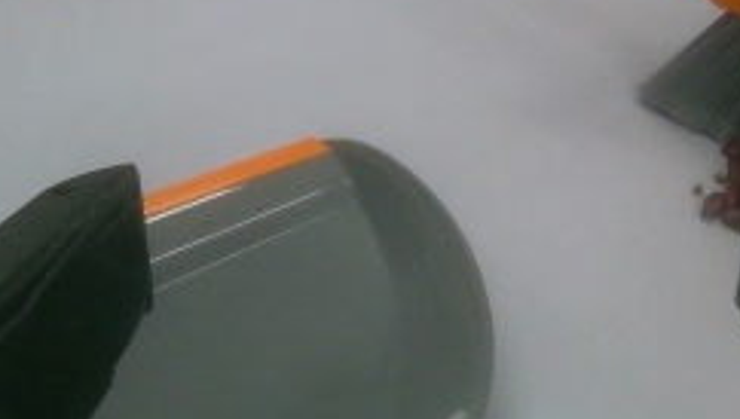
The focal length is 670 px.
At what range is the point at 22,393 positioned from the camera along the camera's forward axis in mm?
66

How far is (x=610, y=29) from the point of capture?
37.3 centimetres

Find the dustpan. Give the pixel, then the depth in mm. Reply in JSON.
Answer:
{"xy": [325, 347], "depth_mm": 210}

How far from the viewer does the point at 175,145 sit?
0.884ft

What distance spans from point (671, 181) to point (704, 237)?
3.1cm

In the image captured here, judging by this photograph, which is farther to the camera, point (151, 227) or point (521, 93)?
point (521, 93)

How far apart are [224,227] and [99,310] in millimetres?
156

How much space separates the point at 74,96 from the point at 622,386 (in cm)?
24.3

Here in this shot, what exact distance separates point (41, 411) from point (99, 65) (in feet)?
0.87

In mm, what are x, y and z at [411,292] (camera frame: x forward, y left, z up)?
(228, -14, -27)

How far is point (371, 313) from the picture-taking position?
22.0 cm

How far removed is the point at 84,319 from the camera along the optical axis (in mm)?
76

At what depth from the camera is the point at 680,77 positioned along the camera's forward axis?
33.9cm

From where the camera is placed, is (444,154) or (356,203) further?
(444,154)

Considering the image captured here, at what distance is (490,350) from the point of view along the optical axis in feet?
0.70

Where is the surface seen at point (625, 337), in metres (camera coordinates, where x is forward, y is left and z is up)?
(0.225, -0.085, -0.043)

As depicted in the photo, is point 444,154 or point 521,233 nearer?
point 521,233

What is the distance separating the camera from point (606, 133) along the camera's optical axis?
0.30 meters
